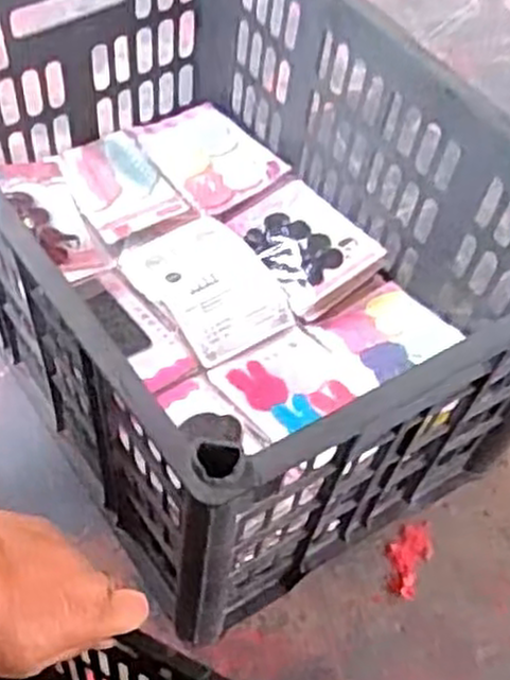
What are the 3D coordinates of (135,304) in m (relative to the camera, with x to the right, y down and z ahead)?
(-0.102, -0.027, 0.689)

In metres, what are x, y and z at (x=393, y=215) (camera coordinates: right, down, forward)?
(0.112, -0.098, 0.708)

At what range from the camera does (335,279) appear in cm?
71.2

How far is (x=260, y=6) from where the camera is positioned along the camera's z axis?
2.496 ft

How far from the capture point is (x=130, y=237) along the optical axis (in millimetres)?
732

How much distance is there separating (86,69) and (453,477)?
482 mm

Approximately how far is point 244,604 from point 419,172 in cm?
36.3

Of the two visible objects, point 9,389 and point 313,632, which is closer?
point 313,632

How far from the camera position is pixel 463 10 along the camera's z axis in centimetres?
114.3

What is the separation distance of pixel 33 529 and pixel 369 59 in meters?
0.443

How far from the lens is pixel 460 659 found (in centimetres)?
63.8

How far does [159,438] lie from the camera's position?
42.4 cm

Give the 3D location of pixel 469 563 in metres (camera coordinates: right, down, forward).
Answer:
(0.180, 0.191, 0.689)

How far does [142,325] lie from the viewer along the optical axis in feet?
2.225

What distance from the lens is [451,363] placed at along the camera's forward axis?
47.0 cm

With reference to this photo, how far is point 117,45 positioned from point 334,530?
462 millimetres

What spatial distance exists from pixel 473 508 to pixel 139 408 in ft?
1.291

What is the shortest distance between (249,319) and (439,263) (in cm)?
15.7

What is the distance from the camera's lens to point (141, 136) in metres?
0.818
